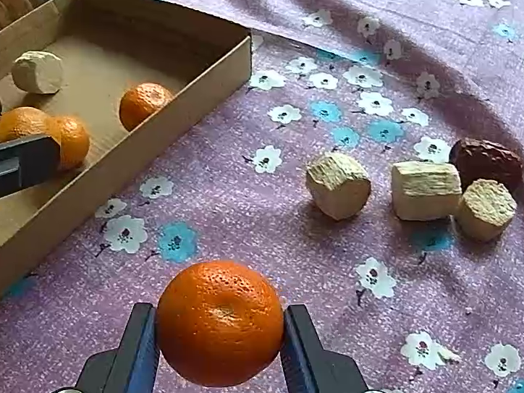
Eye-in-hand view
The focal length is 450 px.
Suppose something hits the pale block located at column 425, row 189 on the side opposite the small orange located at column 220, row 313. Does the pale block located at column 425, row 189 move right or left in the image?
Left
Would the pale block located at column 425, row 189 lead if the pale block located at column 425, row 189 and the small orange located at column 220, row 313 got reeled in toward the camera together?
No
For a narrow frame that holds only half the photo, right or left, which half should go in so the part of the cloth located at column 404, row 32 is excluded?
Left
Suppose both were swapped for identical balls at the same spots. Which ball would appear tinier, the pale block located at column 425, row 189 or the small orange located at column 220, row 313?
The pale block
